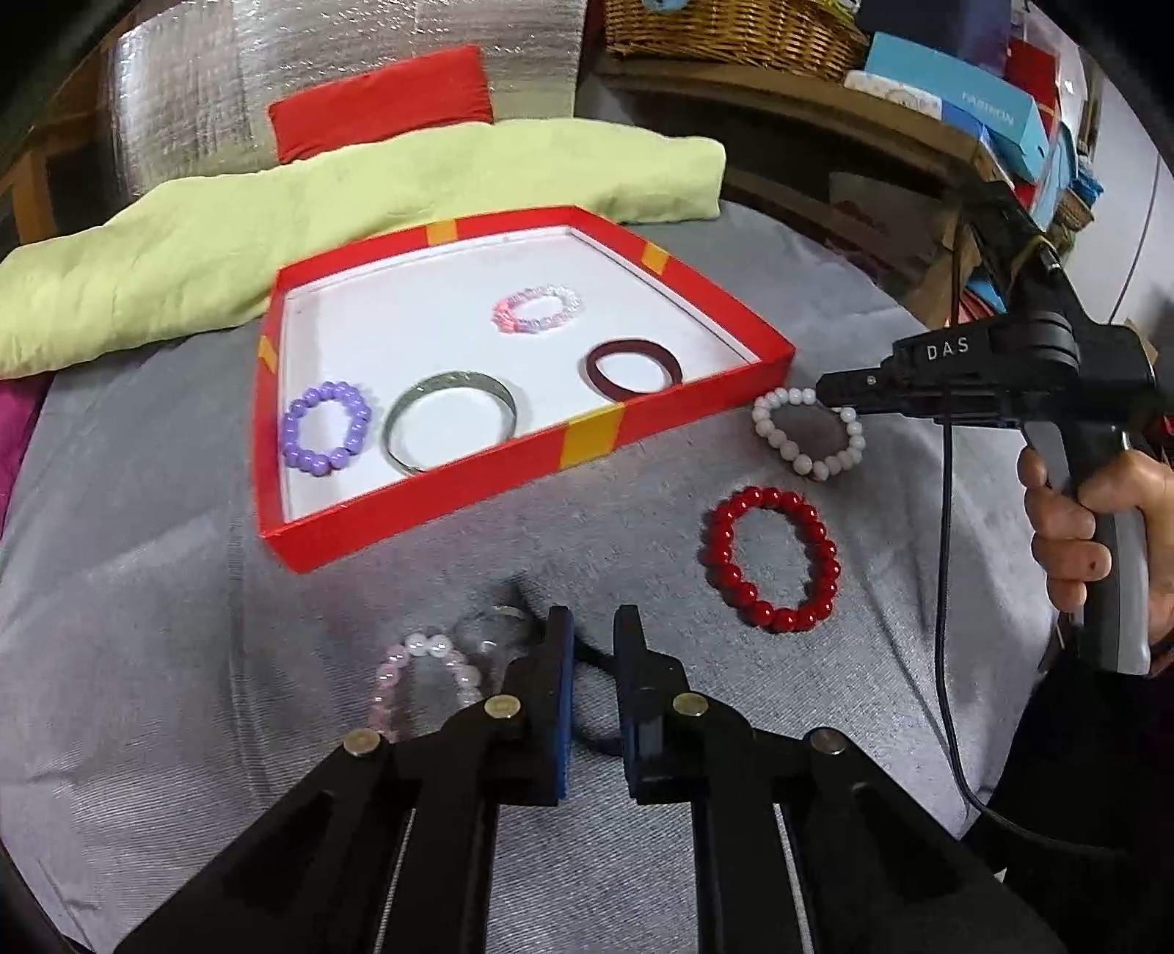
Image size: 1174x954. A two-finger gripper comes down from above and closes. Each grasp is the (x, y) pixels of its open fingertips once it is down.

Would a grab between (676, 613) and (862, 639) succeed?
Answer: No

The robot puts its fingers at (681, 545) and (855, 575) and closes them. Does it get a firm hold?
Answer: Yes

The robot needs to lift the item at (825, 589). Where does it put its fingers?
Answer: [[759, 473], [791, 663]]

